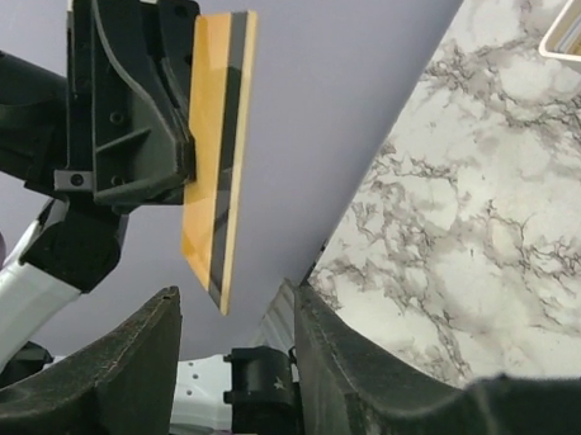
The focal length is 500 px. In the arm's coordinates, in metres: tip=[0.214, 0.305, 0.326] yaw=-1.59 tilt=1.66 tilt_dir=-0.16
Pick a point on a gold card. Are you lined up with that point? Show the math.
Gold card: at (223, 46)
Where the gripper would land, going straight down: (235, 298)
Gap right in the picture ~ 0.051 m (measured parallel to the ground, though from here the point appears left of the landing spot)
Gap up in the picture ~ 0.037 m
Picture right, in the arm's axes = (cos(yaw), sin(yaw)) = (cos(-1.59), sin(-1.59)) = (-0.019, -1.000)
Picture up, in the arm's axes = (-sin(yaw), cos(yaw)) = (1.000, -0.019)
Move = gap right * picture right + gap up * picture up = 0.051 * (-0.019, -1.000) + 0.037 * (1.000, -0.019) = (0.036, -0.052) m
Target = tip + move = (0.214, 0.305) + (0.036, -0.052) = (0.250, 0.253) m
Distance to move = sqrt(0.036**2 + (-0.052)**2) = 0.063 m
Lined up (within 0.02 m)? 0.063 >= 0.02, so no
